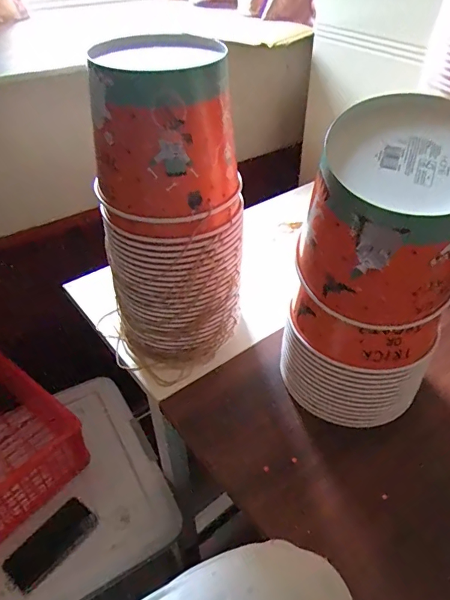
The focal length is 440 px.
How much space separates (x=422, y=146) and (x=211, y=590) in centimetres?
36.9

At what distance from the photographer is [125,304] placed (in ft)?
1.801

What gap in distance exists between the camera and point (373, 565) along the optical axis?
1.286 ft

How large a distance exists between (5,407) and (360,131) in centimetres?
93.8

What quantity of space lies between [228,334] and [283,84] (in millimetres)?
706

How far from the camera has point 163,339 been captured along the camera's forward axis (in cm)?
55.7

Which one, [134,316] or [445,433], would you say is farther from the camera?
[134,316]

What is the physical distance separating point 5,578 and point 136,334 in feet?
1.810

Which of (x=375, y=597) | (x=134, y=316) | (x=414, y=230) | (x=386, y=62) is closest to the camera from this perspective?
(x=414, y=230)

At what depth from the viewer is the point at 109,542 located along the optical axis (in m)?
0.796

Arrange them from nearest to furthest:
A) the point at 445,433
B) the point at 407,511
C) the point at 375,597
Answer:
the point at 375,597
the point at 407,511
the point at 445,433

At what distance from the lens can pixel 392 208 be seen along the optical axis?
1.016 ft

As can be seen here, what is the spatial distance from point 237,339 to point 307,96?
0.754 metres

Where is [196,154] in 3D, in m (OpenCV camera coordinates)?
(-0.027, -0.139, 0.424)

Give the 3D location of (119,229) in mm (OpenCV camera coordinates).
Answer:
(-113, -75, 472)

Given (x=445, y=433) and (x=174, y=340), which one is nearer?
(x=445, y=433)

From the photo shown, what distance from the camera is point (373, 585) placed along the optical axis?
15.00 inches

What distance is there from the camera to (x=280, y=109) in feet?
3.497

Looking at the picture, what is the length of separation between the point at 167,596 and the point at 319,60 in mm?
1087

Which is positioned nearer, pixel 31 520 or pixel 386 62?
pixel 31 520

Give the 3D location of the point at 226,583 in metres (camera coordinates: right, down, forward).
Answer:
(0.001, 0.200, 0.306)

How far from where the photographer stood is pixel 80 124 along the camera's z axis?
36.48 inches

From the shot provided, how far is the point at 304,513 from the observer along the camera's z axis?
42.7 cm
